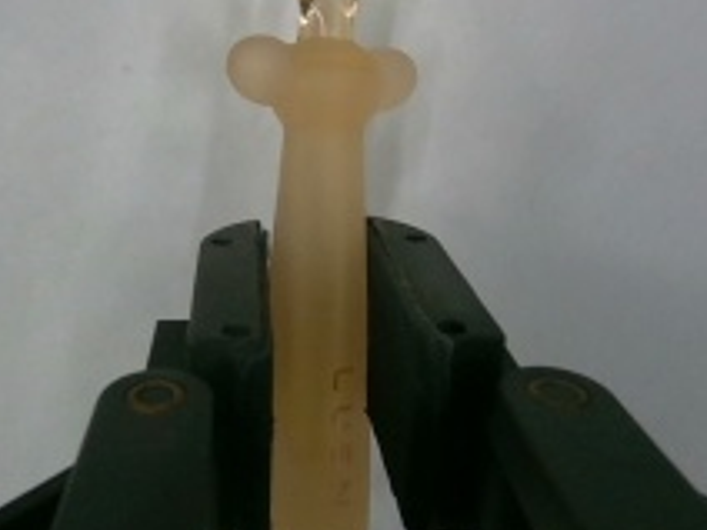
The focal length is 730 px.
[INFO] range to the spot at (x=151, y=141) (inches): 5
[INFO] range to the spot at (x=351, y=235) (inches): 4
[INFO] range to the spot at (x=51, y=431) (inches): 5
